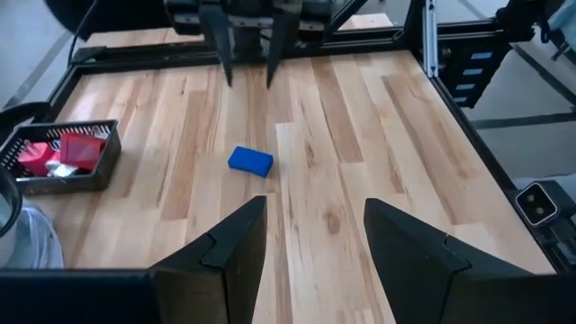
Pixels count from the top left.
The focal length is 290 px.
Which way is the small blue block seen at (253, 161), left or right of the gripper jaws?
Options: right | left
left
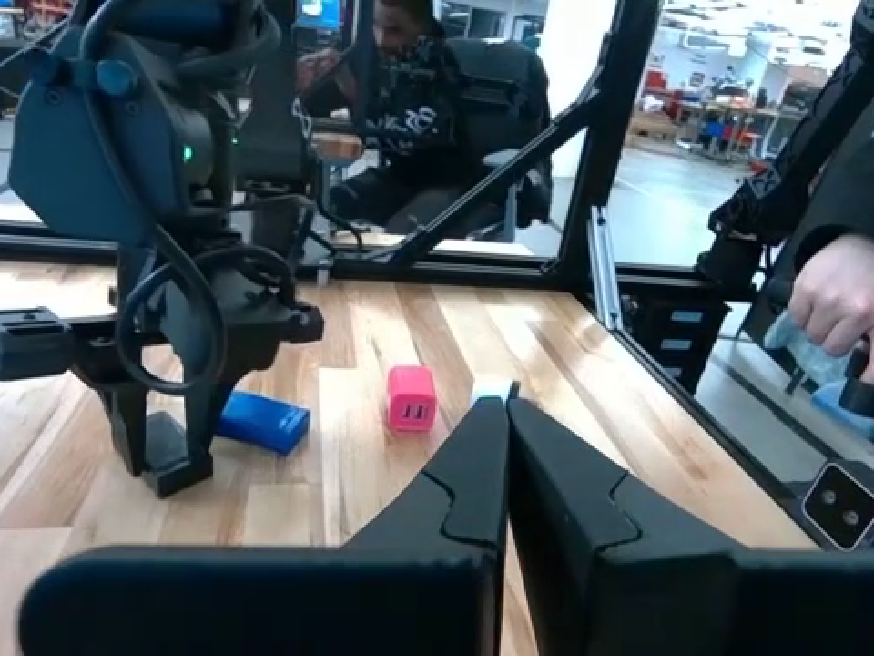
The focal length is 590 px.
Which way is the red block seen at (412, 394), left or right of the gripper jaws?
Options: right | left
left
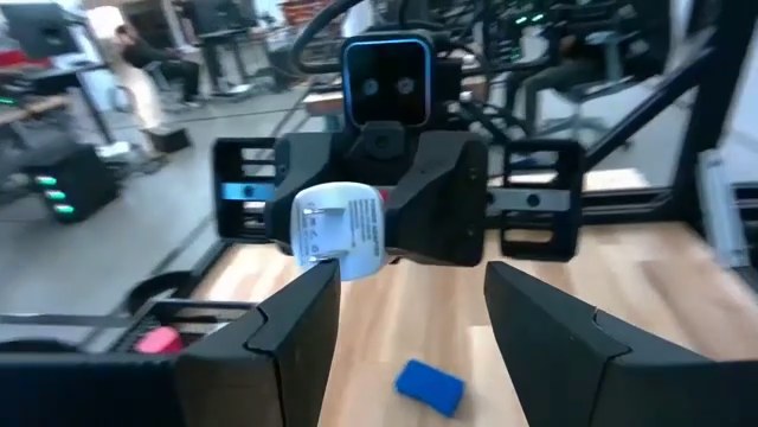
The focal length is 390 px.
Which way is the red plug seen at (161, 342), left or right of the gripper jaws?
Options: right | left
left
